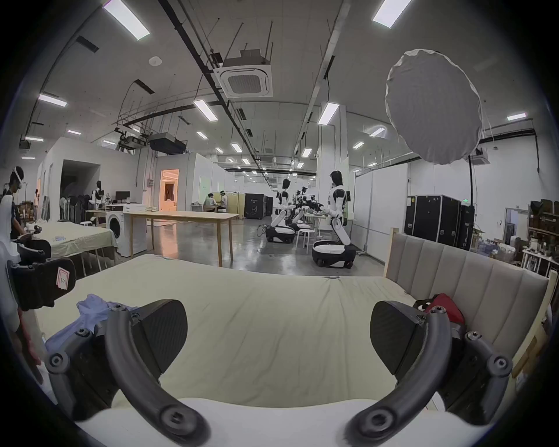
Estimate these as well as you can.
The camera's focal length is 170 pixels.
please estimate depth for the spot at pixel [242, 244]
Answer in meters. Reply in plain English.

Close to 3.66 meters.

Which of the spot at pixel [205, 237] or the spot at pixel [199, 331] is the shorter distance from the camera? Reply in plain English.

The spot at pixel [199, 331], by the look of it.

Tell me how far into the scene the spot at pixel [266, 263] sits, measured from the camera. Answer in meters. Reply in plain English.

It's 2.56 meters away.

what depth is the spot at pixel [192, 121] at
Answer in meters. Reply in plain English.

6.57 meters or so.

